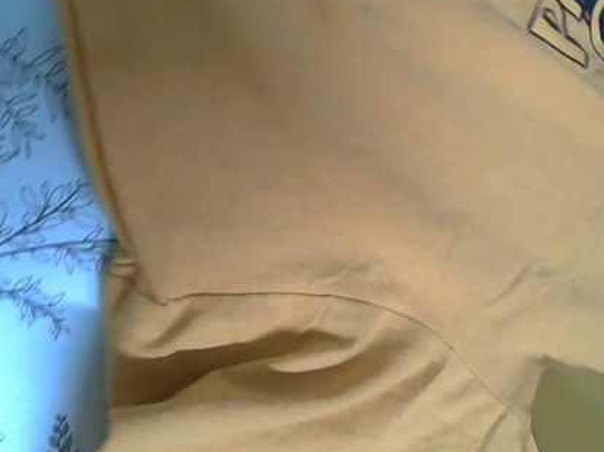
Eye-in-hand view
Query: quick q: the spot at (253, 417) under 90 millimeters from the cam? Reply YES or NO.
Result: NO
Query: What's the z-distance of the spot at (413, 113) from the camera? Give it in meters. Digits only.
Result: 0.190
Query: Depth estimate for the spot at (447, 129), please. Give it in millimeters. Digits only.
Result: 199
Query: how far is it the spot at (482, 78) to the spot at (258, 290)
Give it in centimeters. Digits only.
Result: 11.2
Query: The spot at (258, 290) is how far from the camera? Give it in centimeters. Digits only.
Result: 16.6
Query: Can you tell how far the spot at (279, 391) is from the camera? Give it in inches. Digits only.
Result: 6.6
